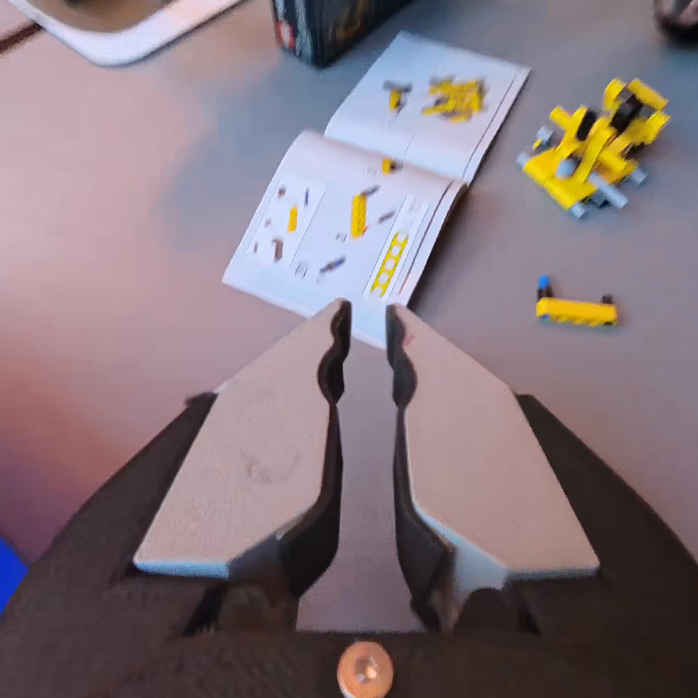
Question: Guess how far the surface at column 16, row 210 is from the lens. Answer in m. Answer in JSON.
Answer: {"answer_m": 0.29}

Question: Guess how far the surface at column 443, row 259 is from the lens. Answer in m. Answer in JSON.
Answer: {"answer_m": 0.26}

Question: Guess how far the surface at column 397, row 313 is from the lens. Answer in m. Answer in JSON.
Answer: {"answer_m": 0.12}

Question: Guess how far the surface at column 620, row 224 is from the lens. Answer in m. Answer in JSON.
Answer: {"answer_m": 0.26}

Question: Guess how far the surface at column 118, row 29 is from the lens. Answer in m. Answer in JSON.
Answer: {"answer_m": 0.27}

Question: Guess how far the surface at column 587, row 465 is from the lens. Answer in m. Answer in JSON.
Answer: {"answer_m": 0.08}

Question: In this picture, how far from the camera is the surface at column 135, row 442? Answer in m. Answer in JSON.
Answer: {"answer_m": 0.22}

